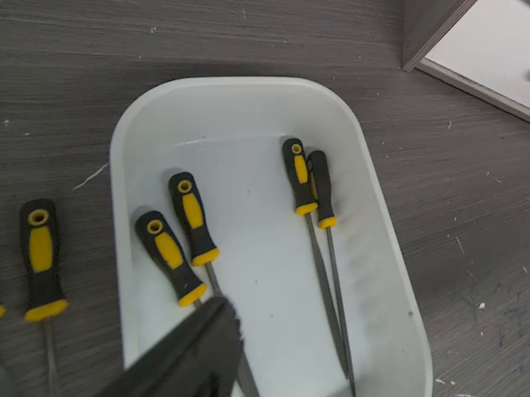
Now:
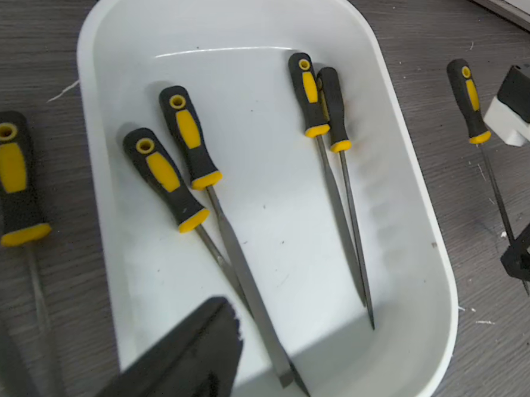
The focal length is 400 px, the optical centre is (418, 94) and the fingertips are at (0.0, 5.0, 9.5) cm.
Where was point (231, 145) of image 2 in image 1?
[229, 225]
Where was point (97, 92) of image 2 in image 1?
[124, 181]
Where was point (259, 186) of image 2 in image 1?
[252, 261]
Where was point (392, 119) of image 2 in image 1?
[373, 196]
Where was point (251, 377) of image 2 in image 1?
out of view
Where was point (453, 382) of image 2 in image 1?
out of view
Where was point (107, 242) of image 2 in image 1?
[124, 316]
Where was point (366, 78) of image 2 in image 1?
[351, 160]
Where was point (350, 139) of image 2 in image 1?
[335, 216]
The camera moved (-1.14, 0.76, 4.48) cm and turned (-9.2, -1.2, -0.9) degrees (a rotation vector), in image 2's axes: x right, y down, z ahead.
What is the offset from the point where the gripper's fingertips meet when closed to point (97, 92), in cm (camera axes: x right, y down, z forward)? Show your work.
Same point in image 1: (124, 181)
Lens distortion: small
Without the rotation = (124, 181) rotated by (9.2, 1.2, 0.9) degrees = (142, 110)
Parallax in x = 142 - 97 = 45 px
Pixels from centre = 142 - 418 = -276 px
Depth = (focal length * move right - pixels from centre * move ahead) / parallax = (400 * (-1.14) - (-276) * 4.48) / 45 = (-456 - (-1236.48)) / 45 = 780.48 / 45 = 17.3 cm
Right of the camera = (x - centre x) * depth / focal length = (97 - 418) * 17.3 / 400 = -13.9 cm
Down from the camera = (y - centre y) * depth / focal length = (92 - 94) * 17.3 / 400 = -0.1 cm
Offset = (right, down, depth) - fingertips = (-13.9, -0.1, 17.3) - (0.0, 5.0, 9.5) = (-13.9, -5.1, 7.8) cm
Between the fingers? no
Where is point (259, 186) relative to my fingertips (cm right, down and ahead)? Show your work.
Same point in image 1: (252, 261)
Lens distortion: small, but non-square pixels can throw off triangulation
Estimated depth ≈ 26.1 cm
Right of the camera ≈ -10.4 cm
Down from the camera ≈ 5.6 cm
Offset = (right, down, depth) - fingertips = (-10.4, 5.6, 26.1) - (0.0, 5.0, 9.5) = (-10.4, 0.6, 16.6) cm
Between the fingers? no
